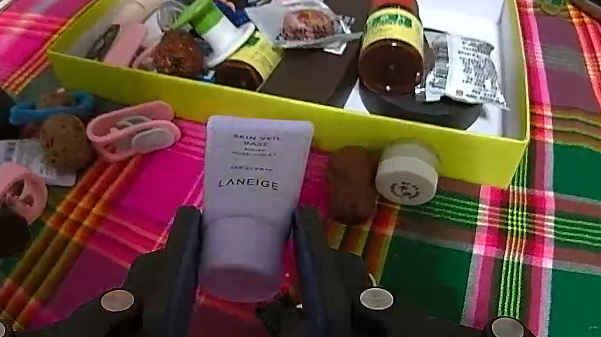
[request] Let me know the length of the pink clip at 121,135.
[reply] The maximum extent of the pink clip at 121,135 is roughly 4.4 cm.
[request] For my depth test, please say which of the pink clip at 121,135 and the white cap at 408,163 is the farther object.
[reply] Checking the pink clip at 121,135 against the white cap at 408,163, the farther from the camera turns out to be the pink clip.
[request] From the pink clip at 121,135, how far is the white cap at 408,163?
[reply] The distance separating the pink clip at 121,135 and the white cap at 408,163 is roughly 14.1 cm.
